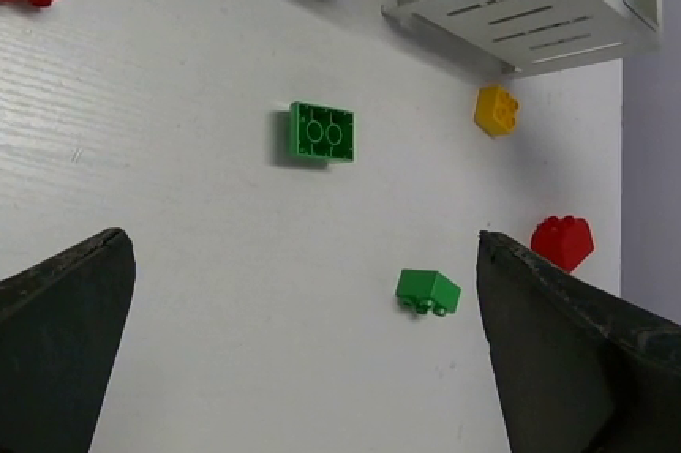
### If a tool sweeps the small lime plastic brick at (x=321, y=130) rightward in the camera image, does the small lime plastic brick at (x=321, y=130) get closer to the yellow square brick at (x=496, y=109)?
yes

### If this photo were flipped top-to-bottom, on which side of centre would the yellow square brick at (x=496, y=109) be: left or right?
right

